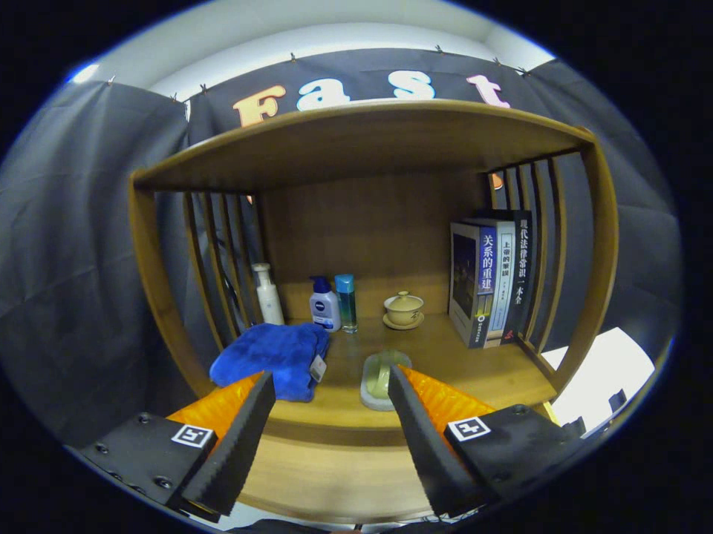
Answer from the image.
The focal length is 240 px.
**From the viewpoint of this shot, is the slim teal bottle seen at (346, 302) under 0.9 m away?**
yes

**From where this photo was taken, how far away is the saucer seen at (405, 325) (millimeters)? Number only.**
484

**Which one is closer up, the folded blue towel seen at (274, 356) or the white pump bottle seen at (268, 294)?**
folded blue towel

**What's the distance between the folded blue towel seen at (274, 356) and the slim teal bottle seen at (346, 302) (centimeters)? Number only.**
20.0

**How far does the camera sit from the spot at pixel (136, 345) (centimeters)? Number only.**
54.2

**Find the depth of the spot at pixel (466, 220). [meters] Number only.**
0.454

